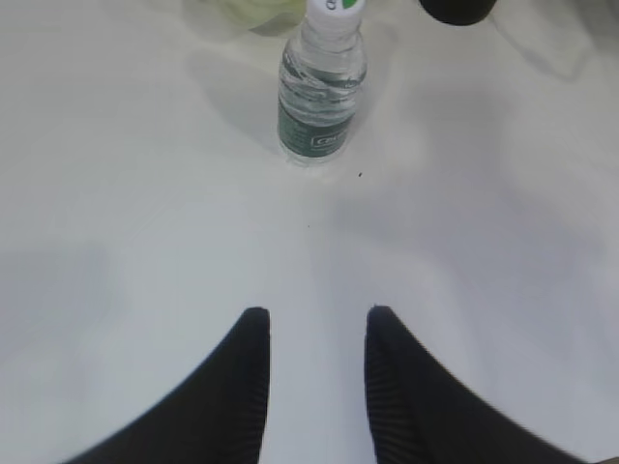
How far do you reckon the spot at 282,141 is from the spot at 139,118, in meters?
About 0.132 meters
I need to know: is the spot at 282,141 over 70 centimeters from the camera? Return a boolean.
False
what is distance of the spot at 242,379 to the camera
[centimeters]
About 8.5 centimeters
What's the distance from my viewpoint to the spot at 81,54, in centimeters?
About 43.5 centimeters
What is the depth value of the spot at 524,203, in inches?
About 16.6 inches
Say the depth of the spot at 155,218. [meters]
About 0.395 meters
